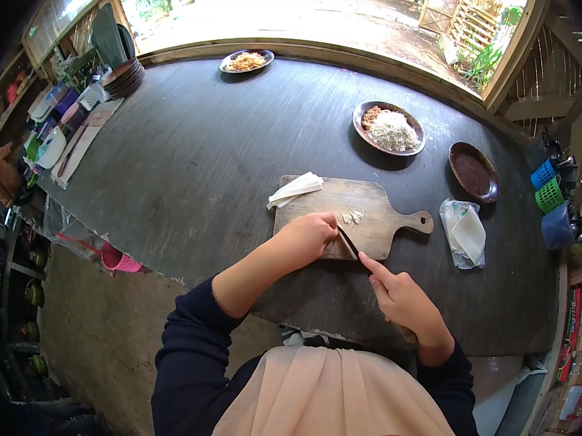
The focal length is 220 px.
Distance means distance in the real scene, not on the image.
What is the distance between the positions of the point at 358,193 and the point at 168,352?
422 millimetres

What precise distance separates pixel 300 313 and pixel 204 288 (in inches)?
6.52

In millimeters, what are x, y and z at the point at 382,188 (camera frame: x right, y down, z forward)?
(185, -62, 424)

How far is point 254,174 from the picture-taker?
458mm

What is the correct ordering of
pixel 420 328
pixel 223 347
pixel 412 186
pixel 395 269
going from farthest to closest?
pixel 412 186 → pixel 395 269 → pixel 223 347 → pixel 420 328

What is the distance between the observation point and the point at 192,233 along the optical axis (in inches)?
16.21

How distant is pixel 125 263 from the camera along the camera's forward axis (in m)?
1.164

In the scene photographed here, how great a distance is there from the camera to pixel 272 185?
0.448 m

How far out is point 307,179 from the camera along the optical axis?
427 millimetres

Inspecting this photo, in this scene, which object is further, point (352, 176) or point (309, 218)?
point (352, 176)

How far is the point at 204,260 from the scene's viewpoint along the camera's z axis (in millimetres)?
392

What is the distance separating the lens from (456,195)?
0.430m

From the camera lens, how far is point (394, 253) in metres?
0.389

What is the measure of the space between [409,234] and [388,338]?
0.684 feet

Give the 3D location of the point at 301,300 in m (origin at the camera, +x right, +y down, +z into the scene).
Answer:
(0.018, 0.141, 0.362)

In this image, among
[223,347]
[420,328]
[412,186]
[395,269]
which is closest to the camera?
[420,328]

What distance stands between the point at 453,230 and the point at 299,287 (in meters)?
0.345

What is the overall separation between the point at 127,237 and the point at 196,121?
1.169 ft

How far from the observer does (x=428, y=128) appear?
0.512 meters

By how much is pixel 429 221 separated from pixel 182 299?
1.581 feet

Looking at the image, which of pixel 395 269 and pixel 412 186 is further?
pixel 412 186

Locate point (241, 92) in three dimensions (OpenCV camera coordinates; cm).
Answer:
(-14.9, -37.3, 57.6)
